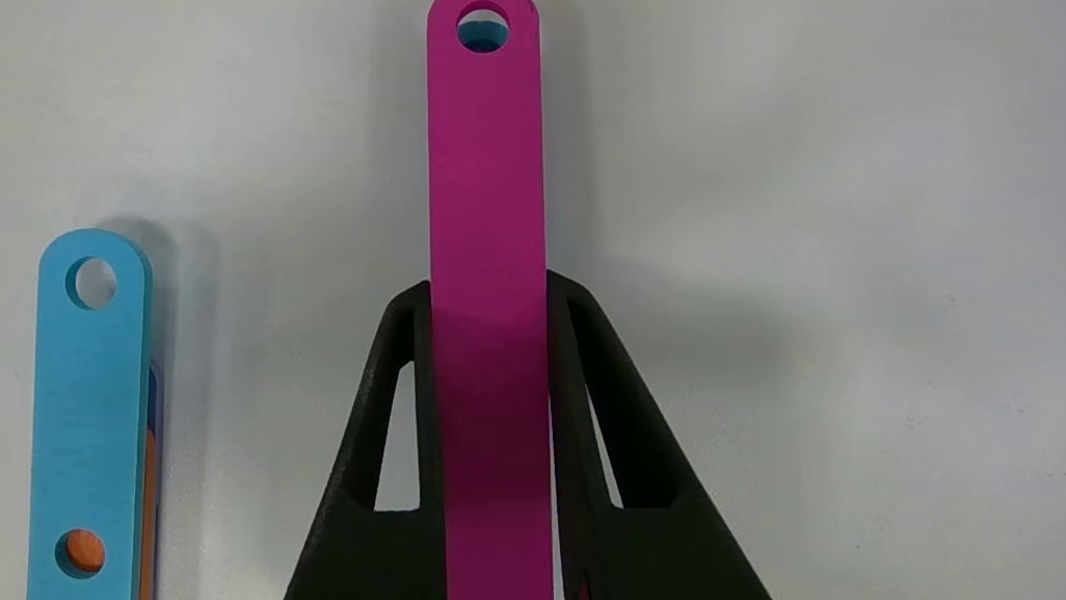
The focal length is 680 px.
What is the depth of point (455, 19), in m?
0.115
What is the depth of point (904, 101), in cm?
12.7
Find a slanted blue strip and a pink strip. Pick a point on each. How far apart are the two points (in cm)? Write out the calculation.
Slanted blue strip: at (89, 401), depth ~ 12.3 cm
Pink strip: at (486, 147), depth ~ 11.4 cm
Difference across the image ~ 8.4 cm
Depth difference = 12.3 - 11.4 = 0.9 cm
Total distance = sqrt(difference across the image**2 + depth difference**2) = sqrt(8.4**2 + 0.9**2) = 8.4 cm
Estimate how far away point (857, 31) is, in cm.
12.7
